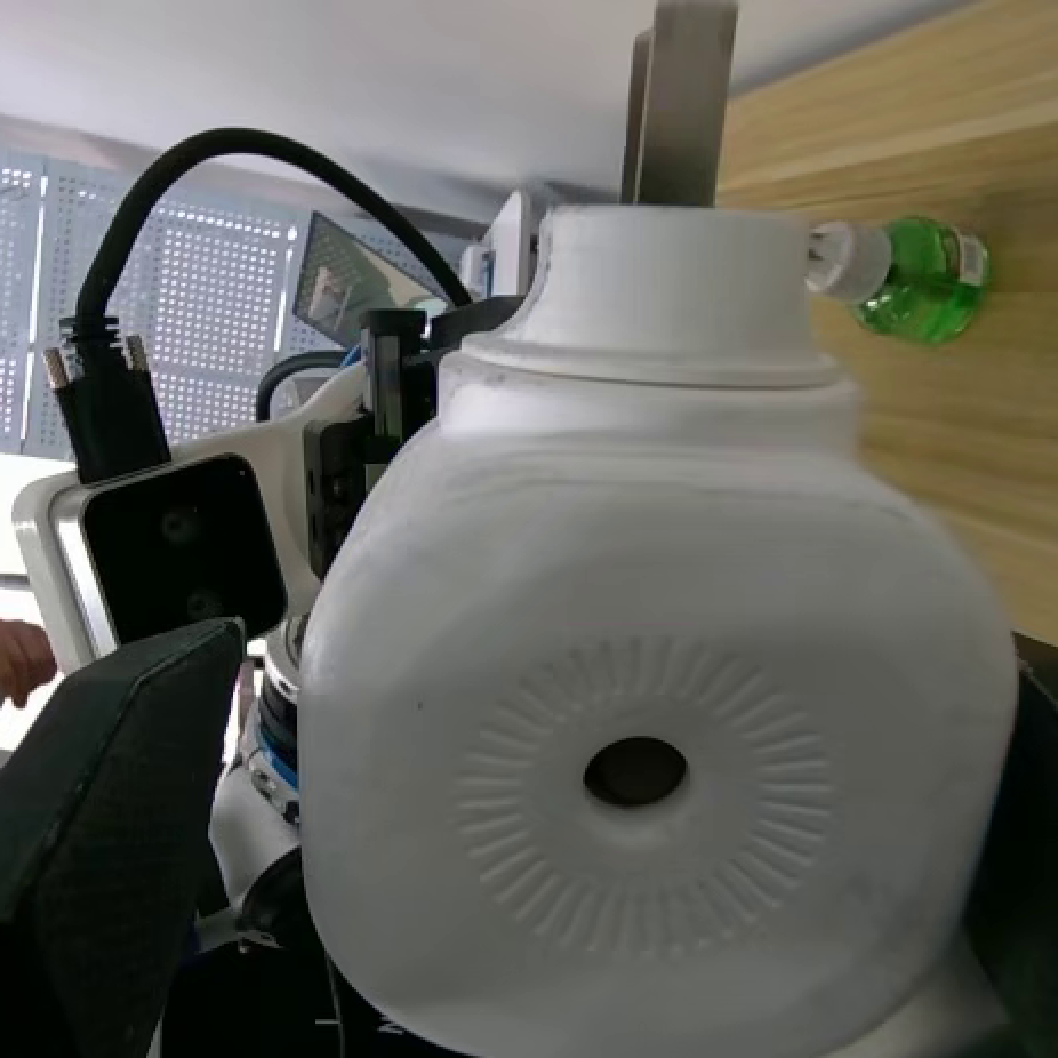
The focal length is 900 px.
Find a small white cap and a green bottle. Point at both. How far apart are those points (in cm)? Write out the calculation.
Small white cap: at (848, 268), depth ≈ 31.8 cm
Green bottle: at (908, 275), depth ≈ 32.4 cm
Gap in the image plane ≈ 2.5 cm
Depth gap = 32.4 − 31.8 = 0.6 cm
Straight-line distance = √(gap in the image plane² + depth gap²) = √(2.5² + 0.6²) = 2.6 cm
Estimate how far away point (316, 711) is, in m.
0.074
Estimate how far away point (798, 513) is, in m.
0.067
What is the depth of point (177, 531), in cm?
18.8
